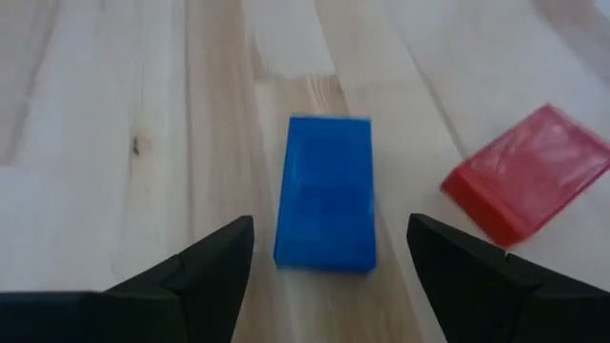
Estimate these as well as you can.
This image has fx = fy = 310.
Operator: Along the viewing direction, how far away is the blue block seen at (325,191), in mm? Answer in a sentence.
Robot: The distance between the lens and the blue block seen at (325,191) is 114mm.
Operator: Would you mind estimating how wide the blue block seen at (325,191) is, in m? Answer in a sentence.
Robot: For the blue block seen at (325,191), the width is 0.03m.
